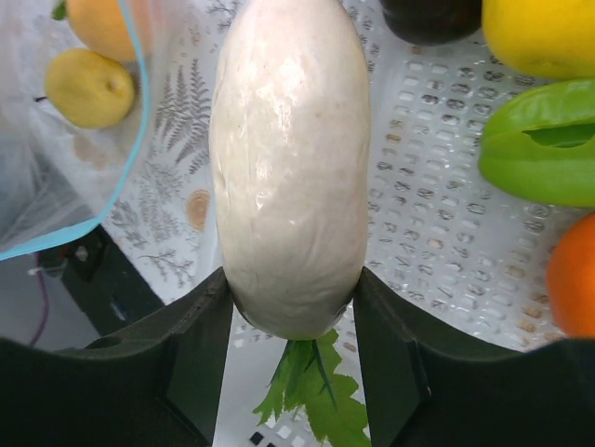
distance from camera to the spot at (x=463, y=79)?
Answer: Roughly 0.219 m
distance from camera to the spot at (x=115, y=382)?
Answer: Roughly 0.050 m
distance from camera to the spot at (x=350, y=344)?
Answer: Roughly 0.271 m
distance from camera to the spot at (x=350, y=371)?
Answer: Roughly 0.271 m
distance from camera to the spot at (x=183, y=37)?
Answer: Roughly 0.340 m
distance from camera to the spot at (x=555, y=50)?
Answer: Roughly 0.147 m
